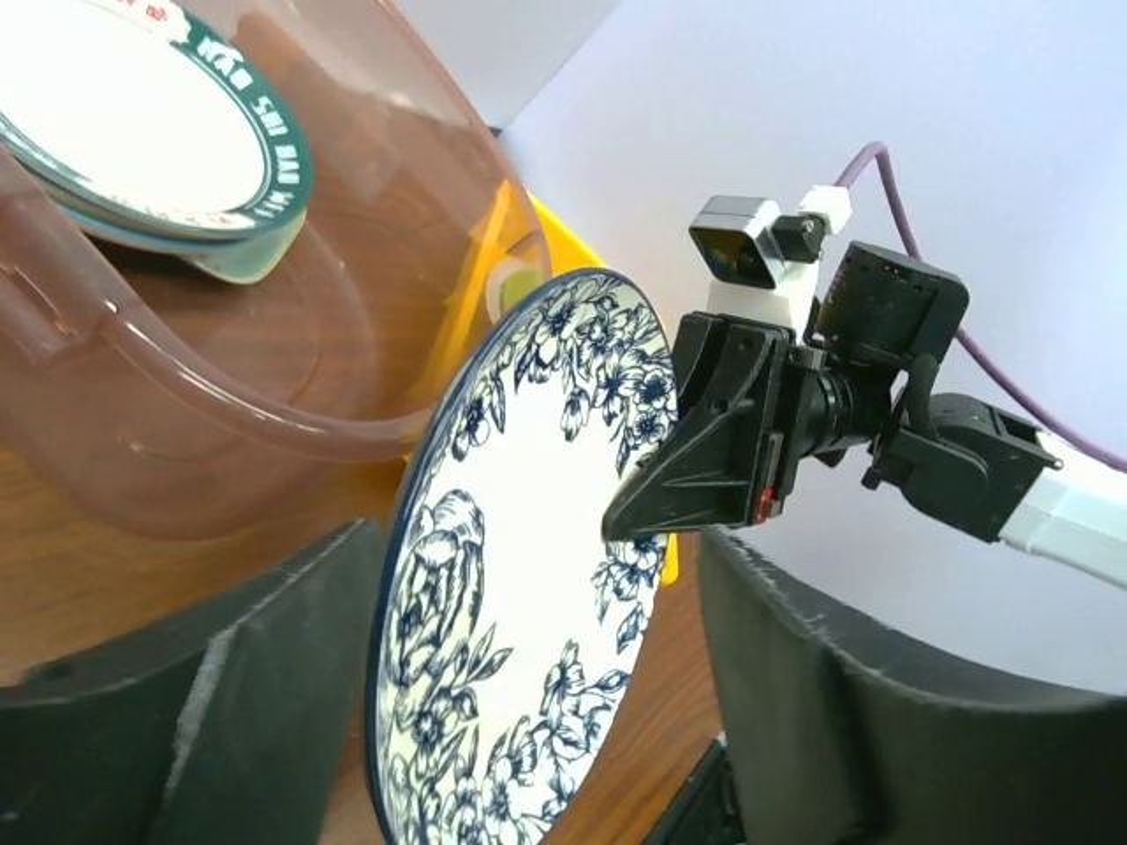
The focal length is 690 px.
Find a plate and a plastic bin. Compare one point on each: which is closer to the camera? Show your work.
Plate: at (515, 617), depth ≈ 25.2 cm
Plastic bin: at (178, 396), depth ≈ 21.9 cm
Depths: 21.9 < 25.2
Closer to the camera: plastic bin
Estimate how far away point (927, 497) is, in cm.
37.4
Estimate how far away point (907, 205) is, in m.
0.693
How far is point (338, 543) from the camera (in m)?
0.126
